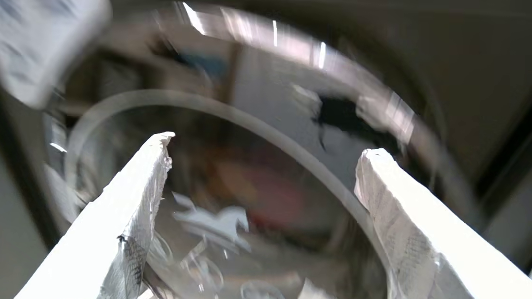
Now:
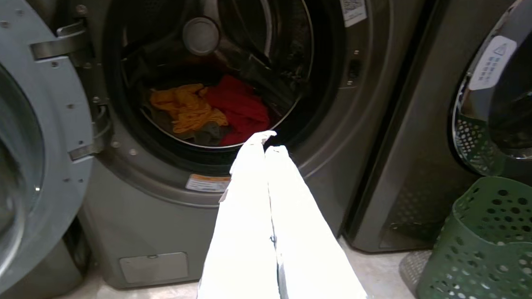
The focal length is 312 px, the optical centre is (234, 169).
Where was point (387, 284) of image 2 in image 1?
out of view
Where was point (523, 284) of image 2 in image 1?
out of view
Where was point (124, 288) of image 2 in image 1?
out of view
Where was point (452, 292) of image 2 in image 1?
out of view
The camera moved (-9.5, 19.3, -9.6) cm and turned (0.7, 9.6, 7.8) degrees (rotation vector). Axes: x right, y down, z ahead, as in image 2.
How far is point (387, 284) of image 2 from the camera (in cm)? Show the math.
In image 1: out of view, so can't triangulate
Depth ≈ 87.2 cm
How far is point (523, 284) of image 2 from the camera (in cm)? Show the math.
In image 1: out of view, so can't triangulate
Depth ≈ 57.5 cm
